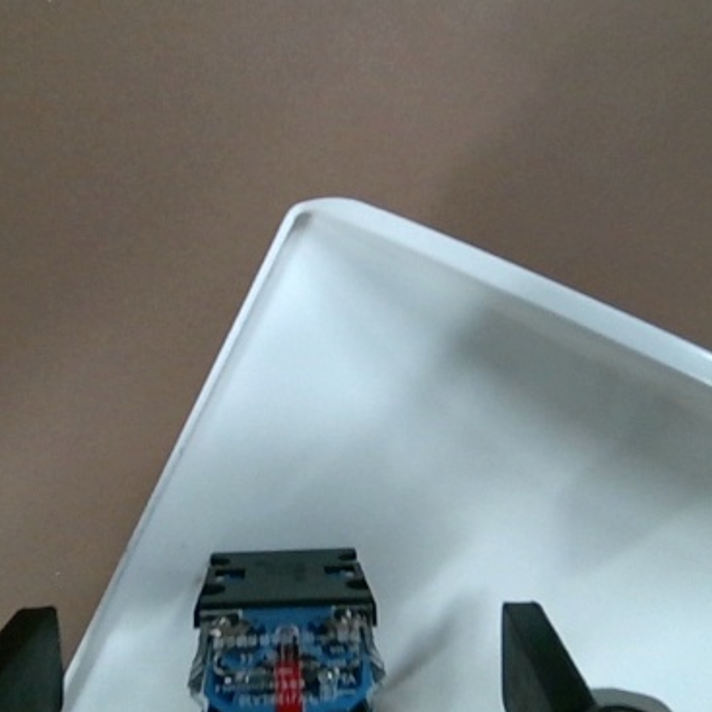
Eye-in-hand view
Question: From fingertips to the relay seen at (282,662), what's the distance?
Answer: 12 mm.

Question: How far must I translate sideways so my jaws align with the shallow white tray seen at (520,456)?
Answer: 64 mm to the right.

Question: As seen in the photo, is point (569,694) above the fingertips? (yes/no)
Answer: No.

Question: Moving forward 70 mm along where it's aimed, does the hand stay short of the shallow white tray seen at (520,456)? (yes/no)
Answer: No.

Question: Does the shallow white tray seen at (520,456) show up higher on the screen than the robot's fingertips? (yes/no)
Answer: Yes.

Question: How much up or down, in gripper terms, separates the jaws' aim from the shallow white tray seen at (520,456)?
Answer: 24 mm up.

